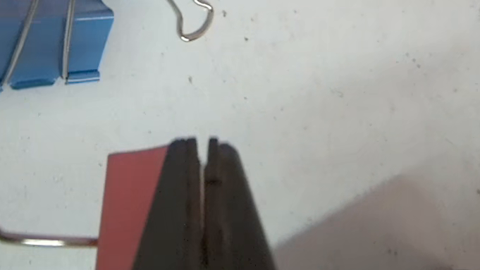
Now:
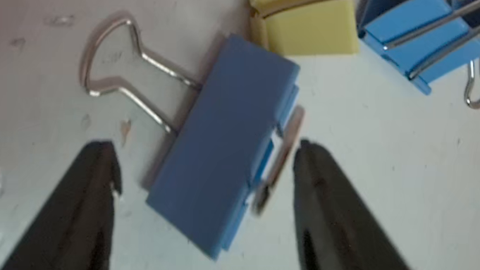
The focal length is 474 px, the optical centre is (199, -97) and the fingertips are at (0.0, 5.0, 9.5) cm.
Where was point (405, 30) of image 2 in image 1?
[8, 50]
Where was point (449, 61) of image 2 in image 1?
[92, 34]
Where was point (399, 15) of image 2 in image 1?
out of view
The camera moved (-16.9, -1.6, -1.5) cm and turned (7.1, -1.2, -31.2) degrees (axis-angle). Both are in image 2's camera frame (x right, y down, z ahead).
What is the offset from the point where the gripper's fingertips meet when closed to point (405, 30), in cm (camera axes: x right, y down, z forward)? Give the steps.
Same point in image 1: (8, 50)
Lens distortion: small
With the camera's turn undone = (8, 50) rotated by (-7.1, 1.2, 31.2) degrees = (-52, -11)
Disparity in x = -52 − 405 = -457 px
Pixels from centre = -52 − 199 = -251 px
Depth = (focal length × move right − pixels from centre × move ahead) ÷ disparity = (474 × (-16.9) − (-251) × (-1.5)) ÷ (-457) = (-8010.6 − 376.5) ÷ (-457) = -8387.1 ÷ (-457) = 18.4 cm
Right of the camera ≈ 8.0 cm
Down from the camera ≈ 4.6 cm
Offset = (right, down, depth) − fingertips = (8.0, 4.6, 18.4) − (0.0, 5.0, 9.5) = (8.0, -0.4, 8.9) cm
Would the fingertips close on that exact spot? no
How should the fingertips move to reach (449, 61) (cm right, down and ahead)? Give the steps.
Same point in image 1: (92, 34)
Lens distortion: small
With the camera's turn undone = (92, 34) rotated by (-7.1, 1.2, 31.2) degrees = (29, 20)
Disparity in x = 29 − 449 = -420 px
Pixels from centre = 29 − 199 = -170 px
Depth = (focal length × move right − pixels from centre × move ahead) ÷ disparity = (474 × (-16.9) − (-170) × (-1.5)) ÷ (-420) = (-8010.6 − 255) ÷ (-420) = -8265.6 ÷ (-420) = 19.7 cm
Right of the camera ≈ 10.4 cm
Down from the camera ≈ 6.2 cm
Offset = (right, down, depth) − fingertips = (10.4, 6.2, 19.7) − (0.0, 5.0, 9.5) = (10.4, 1.2, 10.2) cm
Would the fingertips close on that exact spot? no
